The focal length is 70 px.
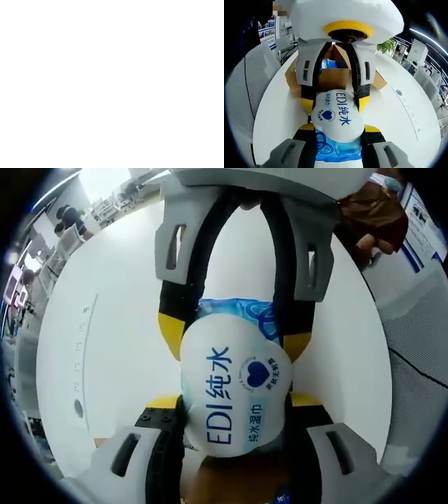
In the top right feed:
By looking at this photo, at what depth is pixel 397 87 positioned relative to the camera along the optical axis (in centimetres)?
30.0

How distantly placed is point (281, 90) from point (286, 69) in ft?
0.54

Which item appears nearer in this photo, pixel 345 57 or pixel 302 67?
pixel 302 67

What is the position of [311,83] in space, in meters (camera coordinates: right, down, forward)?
(-0.037, -0.008, 0.094)

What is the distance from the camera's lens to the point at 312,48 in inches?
2.76

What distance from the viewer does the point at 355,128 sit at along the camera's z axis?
0.08 meters

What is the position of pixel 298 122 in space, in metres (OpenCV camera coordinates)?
(-0.100, 0.078, 0.147)

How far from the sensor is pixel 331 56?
1.277ft

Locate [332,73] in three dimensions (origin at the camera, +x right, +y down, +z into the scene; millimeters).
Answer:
(-15, -37, 162)

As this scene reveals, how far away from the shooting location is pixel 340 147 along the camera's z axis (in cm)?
6.8

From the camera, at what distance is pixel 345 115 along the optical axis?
96 millimetres

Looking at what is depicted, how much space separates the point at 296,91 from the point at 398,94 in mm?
397

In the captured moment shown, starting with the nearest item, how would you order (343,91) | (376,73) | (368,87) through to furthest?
(368,87), (343,91), (376,73)

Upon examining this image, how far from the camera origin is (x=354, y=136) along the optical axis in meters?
0.07

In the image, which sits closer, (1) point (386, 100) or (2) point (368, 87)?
(2) point (368, 87)

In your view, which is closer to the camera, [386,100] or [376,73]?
[376,73]

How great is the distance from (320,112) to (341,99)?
41 millimetres

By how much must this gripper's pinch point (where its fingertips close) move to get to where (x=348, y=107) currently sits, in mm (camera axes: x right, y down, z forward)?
(2, -29, -19)

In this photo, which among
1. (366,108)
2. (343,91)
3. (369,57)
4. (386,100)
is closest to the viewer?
(369,57)

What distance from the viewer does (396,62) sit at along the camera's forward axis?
697 mm

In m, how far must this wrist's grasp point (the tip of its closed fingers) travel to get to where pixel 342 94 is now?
0.05

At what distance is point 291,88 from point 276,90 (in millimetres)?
115

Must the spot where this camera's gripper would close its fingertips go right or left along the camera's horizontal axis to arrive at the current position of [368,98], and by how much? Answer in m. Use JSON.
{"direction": "right", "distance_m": 0.038}

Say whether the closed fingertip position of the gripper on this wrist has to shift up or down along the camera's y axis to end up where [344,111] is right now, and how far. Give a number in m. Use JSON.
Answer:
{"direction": "up", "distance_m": 0.026}

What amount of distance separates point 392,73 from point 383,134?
439 mm

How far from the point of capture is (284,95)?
19.3cm

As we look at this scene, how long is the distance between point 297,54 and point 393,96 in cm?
67.1
